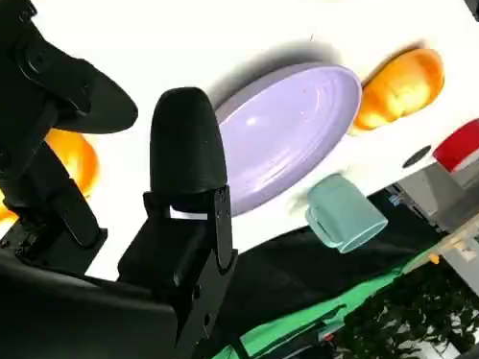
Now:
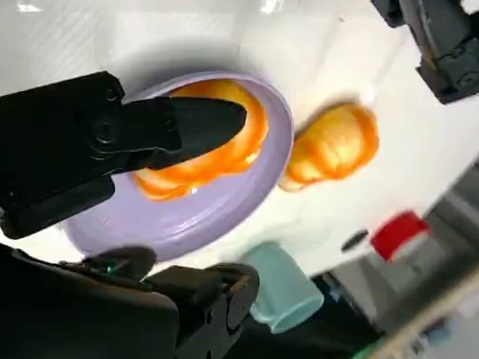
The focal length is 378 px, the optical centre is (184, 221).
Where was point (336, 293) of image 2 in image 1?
[396, 198]
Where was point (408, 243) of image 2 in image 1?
[473, 153]
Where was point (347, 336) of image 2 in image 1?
[408, 239]
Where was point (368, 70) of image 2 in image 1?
[436, 14]
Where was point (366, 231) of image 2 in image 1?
[428, 147]
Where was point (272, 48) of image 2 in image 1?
[341, 27]
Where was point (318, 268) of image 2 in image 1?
[379, 187]
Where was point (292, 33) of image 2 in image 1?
[361, 9]
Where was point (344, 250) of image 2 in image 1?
[405, 166]
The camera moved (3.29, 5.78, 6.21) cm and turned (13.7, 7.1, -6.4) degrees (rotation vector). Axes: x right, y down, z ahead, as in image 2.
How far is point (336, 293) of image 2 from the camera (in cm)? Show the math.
Same point in image 1: (396, 198)
Lens distortion: small
Corrected for the turn = (396, 198) rotated by (-13.7, -7.1, 6.4) degrees = (338, 308)
Disparity in y = 308 - 293 = 15 px
Pixels from centre = 308 - 221 = 87 px
Depth = (focal length · move down - pixels from centre · move ahead) / disparity = (378 · 5.78 - 87 · 6.21) / 15 = (2184.84 - 540.27) / 15 = 1644.57 / 15 = 109.6 cm
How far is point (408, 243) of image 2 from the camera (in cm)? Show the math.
Same point in image 1: (473, 153)
Lens distortion: too large to triangulate
Depth ≈ 62.9 cm
